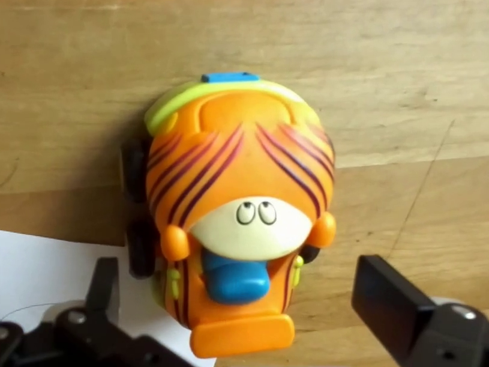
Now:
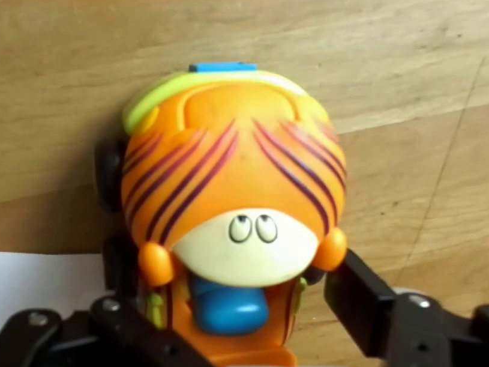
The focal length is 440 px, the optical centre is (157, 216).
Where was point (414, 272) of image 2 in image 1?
hidden
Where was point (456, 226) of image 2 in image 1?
[417, 258]
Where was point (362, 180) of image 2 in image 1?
[344, 210]
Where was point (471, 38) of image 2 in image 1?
[444, 104]
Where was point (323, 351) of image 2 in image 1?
[293, 356]
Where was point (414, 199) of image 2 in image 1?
[385, 231]
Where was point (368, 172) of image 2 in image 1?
[349, 204]
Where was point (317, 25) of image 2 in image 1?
[322, 77]
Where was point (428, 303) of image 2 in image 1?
on the gripper
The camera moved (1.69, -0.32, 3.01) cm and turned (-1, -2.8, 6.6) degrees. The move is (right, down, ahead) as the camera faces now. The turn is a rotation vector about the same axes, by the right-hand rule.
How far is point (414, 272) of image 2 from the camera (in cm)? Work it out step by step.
Match in image 1: hidden, so can't triangulate
Depth: about 24.1 cm
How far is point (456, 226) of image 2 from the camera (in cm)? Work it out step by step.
Match in image 1: (417, 258)
Lens distortion: small
Without the rotation = (417, 258) rotated by (1, 2.8, -6.6) degrees = (449, 219)
Disparity in x = 449 - 456 = -7 px, too small to triangulate
Depth: about 23.0 cm
